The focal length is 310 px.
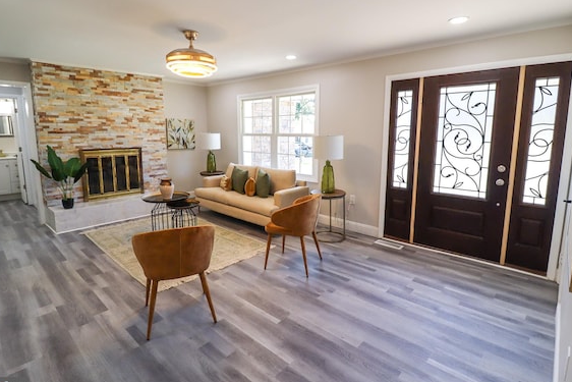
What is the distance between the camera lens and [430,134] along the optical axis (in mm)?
3700

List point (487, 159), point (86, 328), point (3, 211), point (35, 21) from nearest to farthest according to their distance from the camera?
point (86, 328) < point (35, 21) < point (487, 159) < point (3, 211)

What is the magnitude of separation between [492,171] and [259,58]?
3.23 metres

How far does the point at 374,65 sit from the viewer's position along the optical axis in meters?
4.09

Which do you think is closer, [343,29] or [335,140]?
[343,29]

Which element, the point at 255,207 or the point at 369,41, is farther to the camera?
the point at 255,207

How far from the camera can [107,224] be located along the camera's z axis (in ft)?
16.0

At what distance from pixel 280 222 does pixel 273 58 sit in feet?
8.02

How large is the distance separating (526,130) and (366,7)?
2.05 metres

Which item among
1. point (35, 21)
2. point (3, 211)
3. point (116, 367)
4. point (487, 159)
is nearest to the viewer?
point (116, 367)

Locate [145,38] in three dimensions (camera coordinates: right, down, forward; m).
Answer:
(-1.55, -1.68, 3.33)

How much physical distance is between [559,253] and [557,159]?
0.92 metres

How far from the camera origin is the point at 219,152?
22.1 feet

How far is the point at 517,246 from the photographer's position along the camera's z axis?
3.31 meters

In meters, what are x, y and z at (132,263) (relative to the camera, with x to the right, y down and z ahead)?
(-1.73, 0.81, 3.48)

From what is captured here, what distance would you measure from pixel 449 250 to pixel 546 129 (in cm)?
163

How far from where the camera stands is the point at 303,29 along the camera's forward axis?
306 centimetres

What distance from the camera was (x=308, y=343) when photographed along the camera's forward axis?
7.24ft

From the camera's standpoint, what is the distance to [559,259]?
3063 mm

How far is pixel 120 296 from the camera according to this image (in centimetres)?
280

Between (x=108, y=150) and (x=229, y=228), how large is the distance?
251cm

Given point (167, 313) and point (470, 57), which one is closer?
point (167, 313)

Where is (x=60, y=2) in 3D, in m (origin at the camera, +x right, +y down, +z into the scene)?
(-1.81, -1.51, 2.42)
